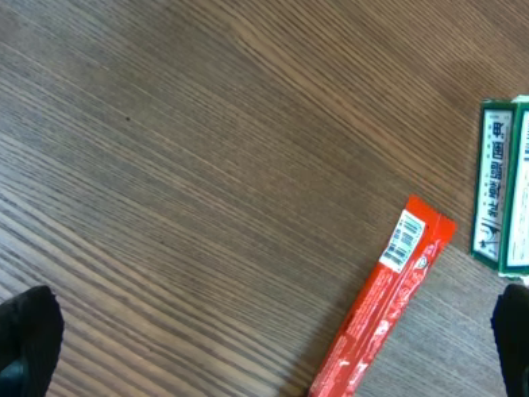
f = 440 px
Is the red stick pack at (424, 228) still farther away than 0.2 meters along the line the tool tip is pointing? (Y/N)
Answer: N
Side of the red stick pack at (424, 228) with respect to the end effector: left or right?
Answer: right
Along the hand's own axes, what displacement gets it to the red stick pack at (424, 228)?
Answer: 0.082 meters right / 0.076 meters down / 0.136 meters forward
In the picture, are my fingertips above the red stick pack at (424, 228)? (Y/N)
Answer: N
